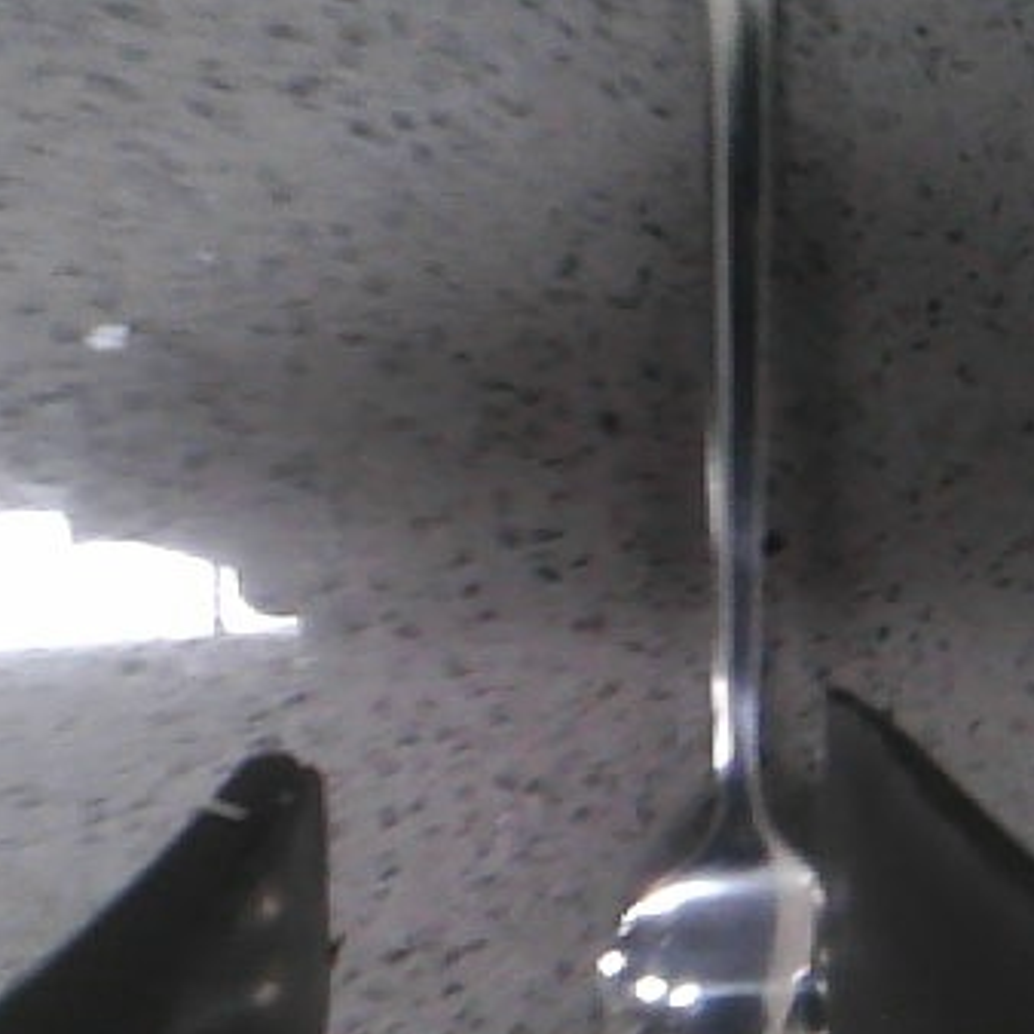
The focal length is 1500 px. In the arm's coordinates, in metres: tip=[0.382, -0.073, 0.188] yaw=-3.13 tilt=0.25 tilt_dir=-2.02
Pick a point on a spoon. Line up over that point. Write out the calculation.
Spoon: pixel (708, 971)
Spot straight below the gripper: (517, 610)
Gap right in the image: about 0.024 m
Gap up in the image: about -0.051 m
Image right, in the arm's axes = (cos(yaw), sin(yaw)) = (cos(-3.13), sin(-3.13)) = (-1.000, -0.012)
Image up, in the arm's axes = (-sin(yaw), cos(yaw)) = (0.012, -1.000)
Move = gap right * image right + gap up * image up = 0.024 * (-1.000, -0.012) + (-0.051) * (0.012, -1.000) = (-0.025, 0.051) m
New position = tip + move = (0.382, -0.073) + (-0.025, 0.051) = (0.357, -0.022) m
Distance to move = sqrt((-0.025)^2 + 0.051^2) = 0.057 m
Lined up before the move (within 0.02 m)? 0.057 >= 0.02, so no
